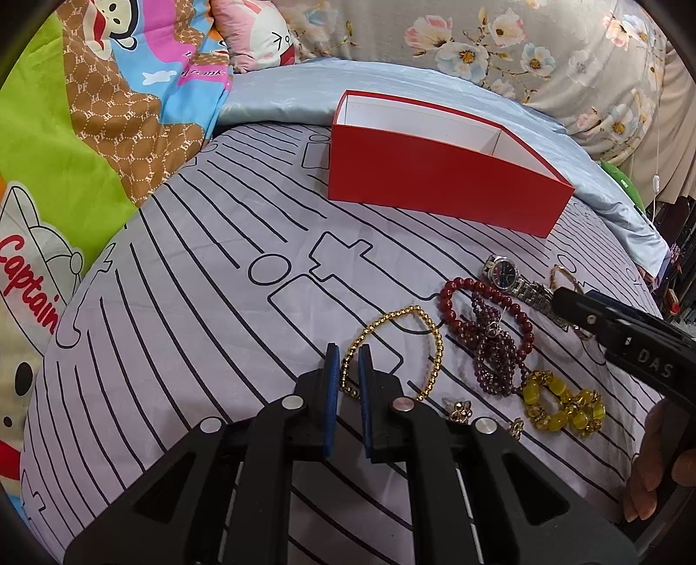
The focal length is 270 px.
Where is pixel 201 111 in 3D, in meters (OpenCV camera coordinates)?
(-0.212, -0.247, 0.285)

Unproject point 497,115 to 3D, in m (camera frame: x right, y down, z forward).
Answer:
(0.402, -0.449, 0.533)

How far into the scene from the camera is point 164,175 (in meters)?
0.26

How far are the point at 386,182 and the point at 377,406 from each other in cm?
16.9

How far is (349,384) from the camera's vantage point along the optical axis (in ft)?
0.39

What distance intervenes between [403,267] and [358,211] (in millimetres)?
64

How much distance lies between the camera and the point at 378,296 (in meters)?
0.15

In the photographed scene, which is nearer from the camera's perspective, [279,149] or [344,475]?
[344,475]

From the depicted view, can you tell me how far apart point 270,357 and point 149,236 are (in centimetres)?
14.5

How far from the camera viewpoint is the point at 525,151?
24.9cm

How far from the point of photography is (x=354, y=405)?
114 mm

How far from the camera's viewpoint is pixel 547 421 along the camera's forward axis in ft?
0.34

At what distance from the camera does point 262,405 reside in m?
0.11

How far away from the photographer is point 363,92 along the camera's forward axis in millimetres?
284

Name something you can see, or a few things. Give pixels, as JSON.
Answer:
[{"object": "red bead bracelet", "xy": [452, 291]}, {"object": "yellow bead bracelet", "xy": [561, 401]}, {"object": "dark purple bead strand", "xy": [496, 352]}, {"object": "gold bead bracelet", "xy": [435, 347]}]

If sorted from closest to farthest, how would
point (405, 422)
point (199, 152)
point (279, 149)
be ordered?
point (405, 422)
point (279, 149)
point (199, 152)

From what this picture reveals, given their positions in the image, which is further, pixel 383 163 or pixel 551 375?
pixel 383 163

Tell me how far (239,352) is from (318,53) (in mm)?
1181
